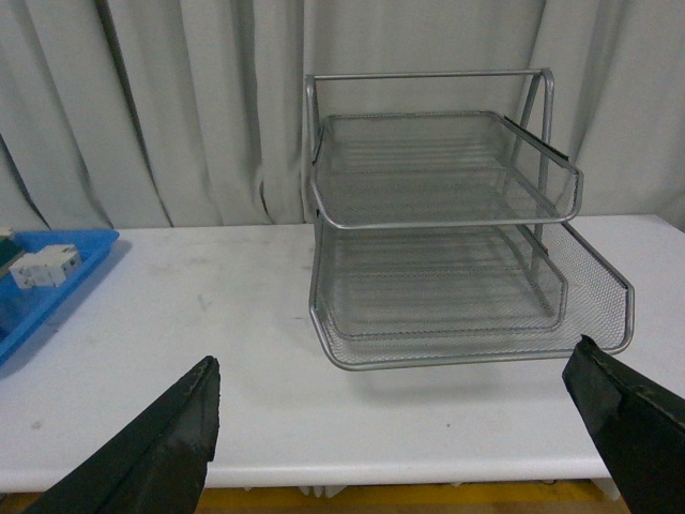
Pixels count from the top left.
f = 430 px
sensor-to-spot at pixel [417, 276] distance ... 60.8 centimeters
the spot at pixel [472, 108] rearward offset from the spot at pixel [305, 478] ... 28.2 centimeters
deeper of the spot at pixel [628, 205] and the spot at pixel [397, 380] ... the spot at pixel [628, 205]
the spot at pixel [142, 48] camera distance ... 58.2 centimeters
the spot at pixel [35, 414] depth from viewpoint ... 41.7 centimeters
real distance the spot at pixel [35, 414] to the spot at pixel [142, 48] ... 47.6 centimeters
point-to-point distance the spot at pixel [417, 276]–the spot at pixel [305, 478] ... 32.5 centimeters
